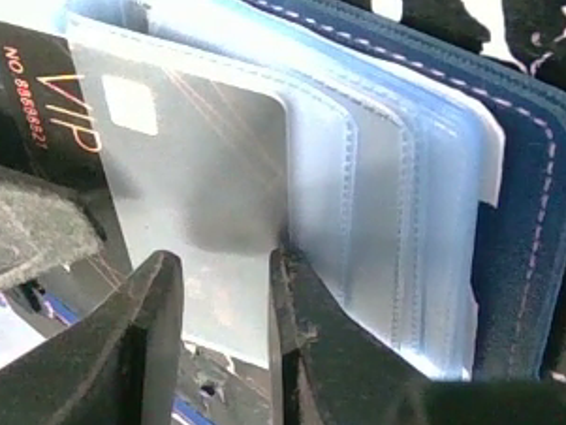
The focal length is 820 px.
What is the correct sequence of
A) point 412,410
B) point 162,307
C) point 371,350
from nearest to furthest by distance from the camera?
point 412,410, point 371,350, point 162,307

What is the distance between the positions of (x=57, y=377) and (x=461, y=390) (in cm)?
5.9

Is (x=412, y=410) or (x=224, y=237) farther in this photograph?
(x=224, y=237)

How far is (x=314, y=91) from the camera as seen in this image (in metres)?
0.11

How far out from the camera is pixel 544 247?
0.11 metres

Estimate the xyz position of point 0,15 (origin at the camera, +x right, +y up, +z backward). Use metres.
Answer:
(-0.052, 0.036, -0.147)

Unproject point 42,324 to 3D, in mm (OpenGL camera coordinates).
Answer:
(-123, -57, -417)

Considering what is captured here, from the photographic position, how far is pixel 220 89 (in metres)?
0.12

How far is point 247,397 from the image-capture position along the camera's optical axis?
259 millimetres

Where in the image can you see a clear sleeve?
(217, 183)

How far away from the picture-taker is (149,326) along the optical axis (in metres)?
0.11

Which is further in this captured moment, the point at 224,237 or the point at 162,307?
the point at 224,237

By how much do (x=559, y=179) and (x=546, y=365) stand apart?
4.6 centimetres

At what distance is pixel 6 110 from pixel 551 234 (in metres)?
0.10

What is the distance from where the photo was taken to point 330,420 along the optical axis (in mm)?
72

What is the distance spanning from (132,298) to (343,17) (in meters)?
0.05

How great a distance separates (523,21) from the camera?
92 mm

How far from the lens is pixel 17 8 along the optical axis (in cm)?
14.2

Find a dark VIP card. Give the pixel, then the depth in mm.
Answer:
(46, 104), 146 mm
